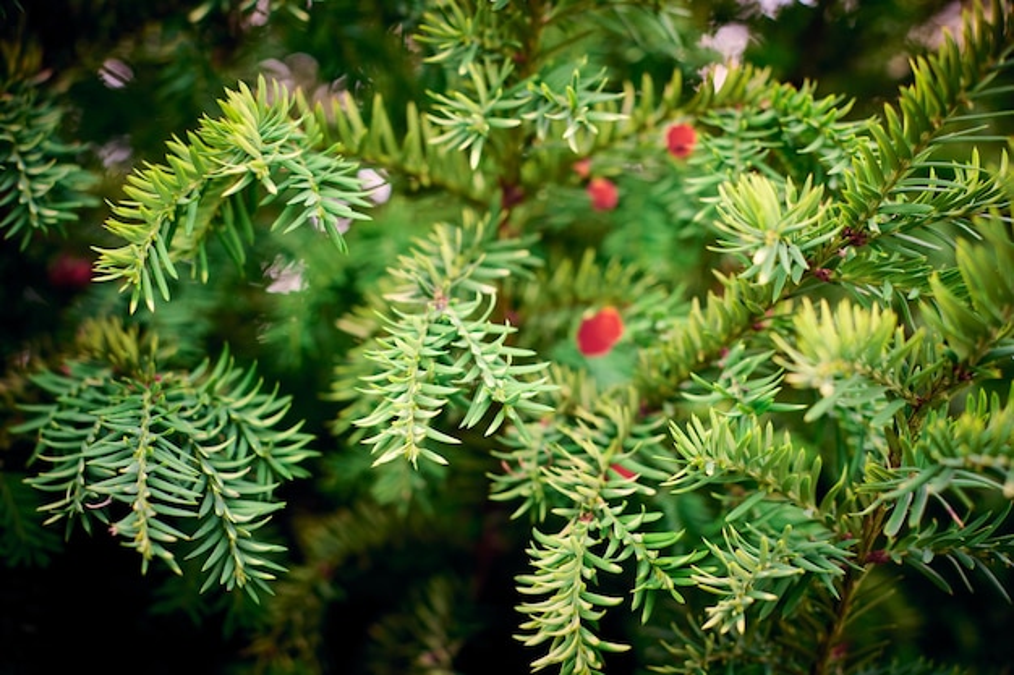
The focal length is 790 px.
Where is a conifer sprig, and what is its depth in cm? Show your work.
Location: (169, 462)
Opposite edges: (26, 407), (279, 507)
Span in pixels = √((279 − 26)² + (507 − 407)²) = 272 px
Real span ≈ 10.0 cm
Depth = focal length × real span ÷ span in pixels = 790 × 10.0 ÷ 272 = 29.0 cm
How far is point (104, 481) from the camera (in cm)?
27.0
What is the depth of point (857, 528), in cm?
26.5
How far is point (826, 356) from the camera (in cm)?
22.5
